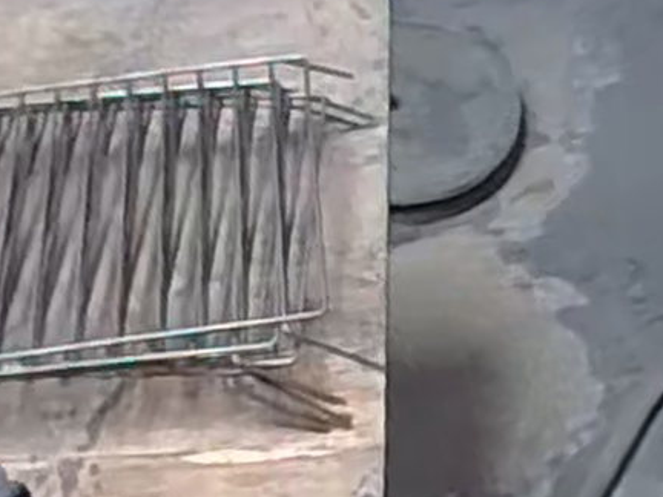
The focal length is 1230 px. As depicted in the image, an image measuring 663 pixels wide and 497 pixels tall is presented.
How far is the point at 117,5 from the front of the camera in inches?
33.73

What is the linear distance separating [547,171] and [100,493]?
34.05 inches

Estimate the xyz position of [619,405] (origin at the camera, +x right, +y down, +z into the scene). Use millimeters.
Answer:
(281, 154, 1182)

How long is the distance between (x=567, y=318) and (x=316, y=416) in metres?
0.683

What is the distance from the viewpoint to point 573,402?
1.198 meters

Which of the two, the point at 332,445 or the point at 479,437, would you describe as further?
the point at 479,437

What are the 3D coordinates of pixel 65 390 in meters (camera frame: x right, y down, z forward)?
(-0.137, 0.074, 0.665)

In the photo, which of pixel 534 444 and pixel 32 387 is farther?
pixel 534 444

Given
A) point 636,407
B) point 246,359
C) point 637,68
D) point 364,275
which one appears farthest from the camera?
point 637,68

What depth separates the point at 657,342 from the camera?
47.95 inches

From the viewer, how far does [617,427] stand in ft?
3.840

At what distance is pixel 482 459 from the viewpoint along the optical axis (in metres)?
1.171

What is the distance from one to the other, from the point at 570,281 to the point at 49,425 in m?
0.752

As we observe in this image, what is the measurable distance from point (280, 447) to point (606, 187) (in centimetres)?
83.3

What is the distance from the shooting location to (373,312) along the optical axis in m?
0.669

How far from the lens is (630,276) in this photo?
1.278 metres

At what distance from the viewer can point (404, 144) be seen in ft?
4.569

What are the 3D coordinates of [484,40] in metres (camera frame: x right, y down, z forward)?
(0.194, -0.265, 1.543)

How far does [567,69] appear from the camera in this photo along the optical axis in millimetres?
1486

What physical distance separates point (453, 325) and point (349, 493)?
2.264 feet

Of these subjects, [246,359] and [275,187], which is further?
[275,187]

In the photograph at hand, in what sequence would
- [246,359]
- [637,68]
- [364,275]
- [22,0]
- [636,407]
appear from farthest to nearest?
[637,68] → [636,407] → [22,0] → [364,275] → [246,359]

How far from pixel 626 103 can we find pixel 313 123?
0.812 m
